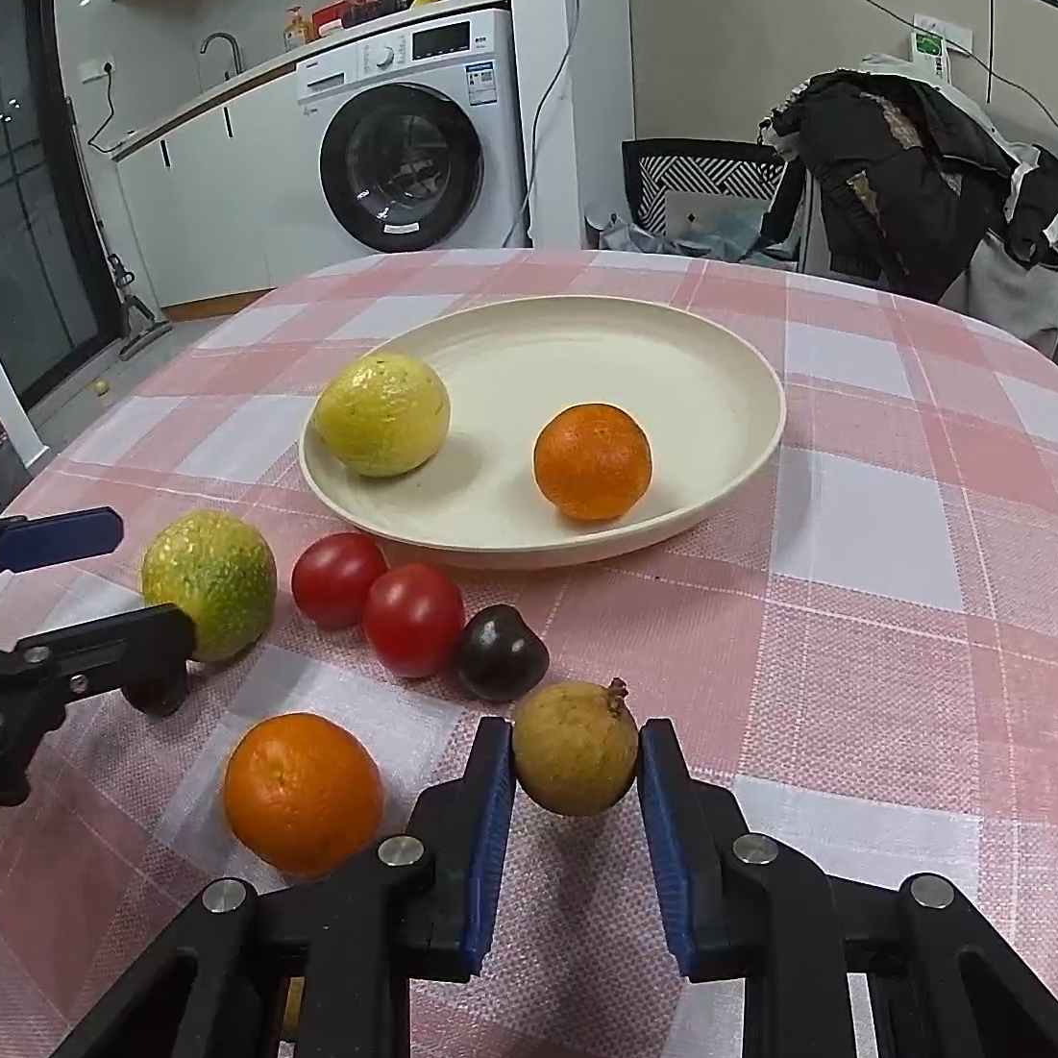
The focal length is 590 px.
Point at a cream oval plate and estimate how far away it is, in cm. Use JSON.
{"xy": [729, 393], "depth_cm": 23.7}
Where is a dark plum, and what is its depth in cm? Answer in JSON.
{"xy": [501, 654], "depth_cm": 14.8}
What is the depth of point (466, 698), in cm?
16.1
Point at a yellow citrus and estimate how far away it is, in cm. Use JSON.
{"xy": [381, 414], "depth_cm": 19.7}
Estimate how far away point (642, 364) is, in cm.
26.7
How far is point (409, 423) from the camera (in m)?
0.202
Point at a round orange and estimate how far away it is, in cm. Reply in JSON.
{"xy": [302, 792], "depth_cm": 11.3}
